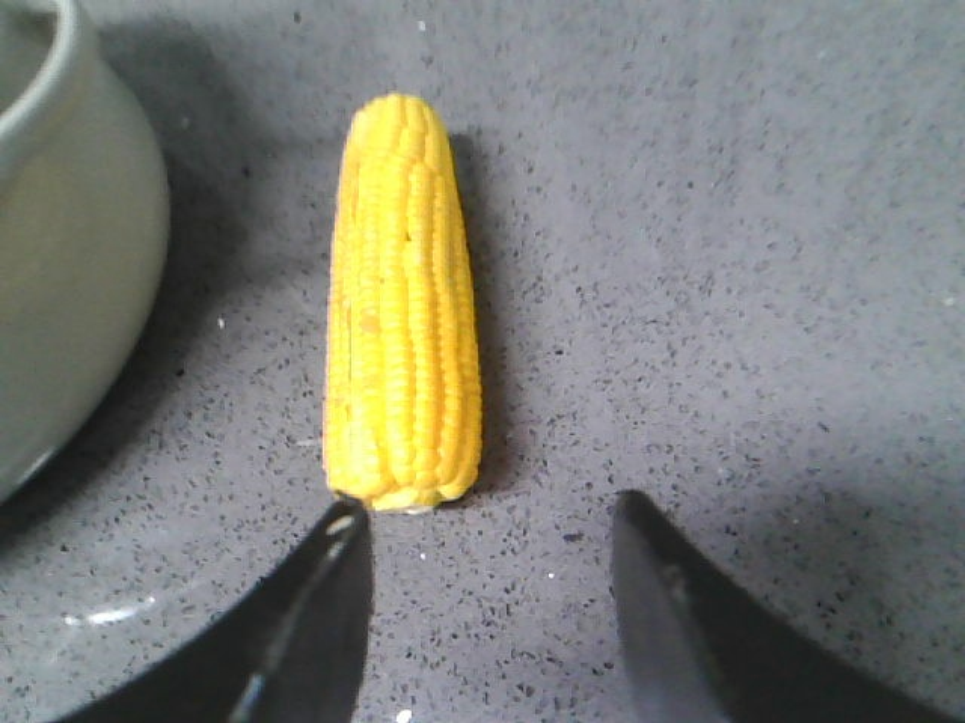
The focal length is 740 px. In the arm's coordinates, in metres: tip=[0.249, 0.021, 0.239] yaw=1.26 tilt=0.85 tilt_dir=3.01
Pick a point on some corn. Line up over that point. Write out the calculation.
Corn: pixel (403, 399)
Where the gripper would land: (578, 629)
Offset right in the picture ~ -0.042 m
Offset up in the picture ~ 0.062 m
Picture right, in the arm's axes = (cos(yaw), sin(yaw)) = (cos(1.26), sin(1.26)) = (0.306, 0.952)
Picture up, in the arm's axes = (-sin(yaw), cos(yaw)) = (-0.952, 0.306)
Move = offset right * picture right + offset up * picture up = -0.042 * (0.306, 0.952) + 0.062 * (-0.952, 0.306) = (-0.072, -0.021) m
Target = tip + move = (0.249, 0.021) + (-0.072, -0.021) = (0.177, 0.000) m
Length of the move = sqrt((-0.072)**2 + (-0.021)**2) = 0.075 m
Lined up already (within 0.02 m)? 0.075 >= 0.02, so no
